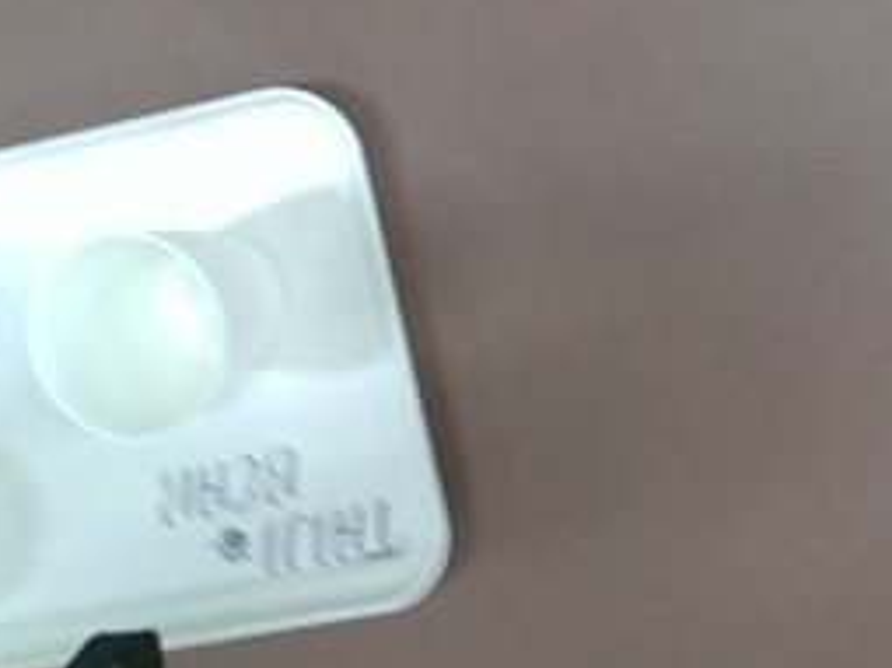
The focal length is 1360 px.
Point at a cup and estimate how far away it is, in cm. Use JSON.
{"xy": [148, 323], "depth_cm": 57.4}
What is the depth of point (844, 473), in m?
0.544
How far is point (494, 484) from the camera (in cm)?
56.3
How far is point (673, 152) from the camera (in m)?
0.545
